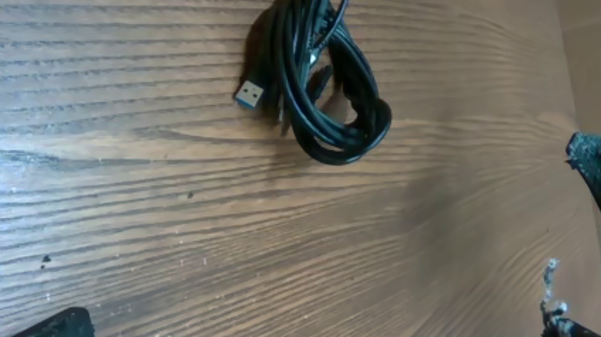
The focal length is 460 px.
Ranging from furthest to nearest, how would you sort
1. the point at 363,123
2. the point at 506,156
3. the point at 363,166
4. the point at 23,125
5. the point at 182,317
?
the point at 506,156
the point at 363,166
the point at 363,123
the point at 182,317
the point at 23,125

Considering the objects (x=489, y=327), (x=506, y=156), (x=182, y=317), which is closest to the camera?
(x=182, y=317)

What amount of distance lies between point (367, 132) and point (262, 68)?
7.1cm

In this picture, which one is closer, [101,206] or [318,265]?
[101,206]

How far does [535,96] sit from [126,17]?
617mm

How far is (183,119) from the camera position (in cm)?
23.5

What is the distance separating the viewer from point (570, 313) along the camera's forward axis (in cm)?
65.2

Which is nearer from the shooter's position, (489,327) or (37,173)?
(37,173)

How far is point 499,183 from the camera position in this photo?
52.1 centimetres

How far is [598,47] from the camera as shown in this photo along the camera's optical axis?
80.7cm

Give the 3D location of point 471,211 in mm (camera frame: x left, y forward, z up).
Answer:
(-174, 459, -44)

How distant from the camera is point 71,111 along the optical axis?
0.646 feet

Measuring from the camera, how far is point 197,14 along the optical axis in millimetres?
249

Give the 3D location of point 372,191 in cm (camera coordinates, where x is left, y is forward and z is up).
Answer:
(-5.4, 34.1, -1.7)

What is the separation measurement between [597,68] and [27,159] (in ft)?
3.022

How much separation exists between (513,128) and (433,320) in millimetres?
315

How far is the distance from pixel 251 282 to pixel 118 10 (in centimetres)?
15.1

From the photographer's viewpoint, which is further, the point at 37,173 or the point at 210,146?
the point at 210,146

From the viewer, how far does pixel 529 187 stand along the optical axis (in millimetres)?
595

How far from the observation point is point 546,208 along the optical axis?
634 millimetres

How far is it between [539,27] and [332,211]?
61.8 centimetres

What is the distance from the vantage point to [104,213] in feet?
0.658

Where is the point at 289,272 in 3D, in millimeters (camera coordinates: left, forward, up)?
(6, 271, -61)
